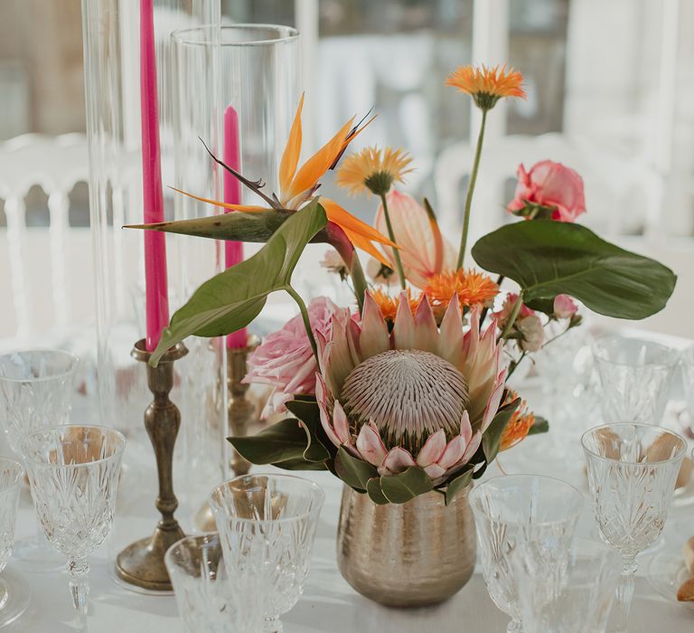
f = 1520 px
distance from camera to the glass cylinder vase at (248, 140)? 1.41m
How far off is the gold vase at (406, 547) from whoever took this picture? 1.25m
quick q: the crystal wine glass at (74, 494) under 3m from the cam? yes
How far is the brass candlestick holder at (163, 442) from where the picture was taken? 1.33m
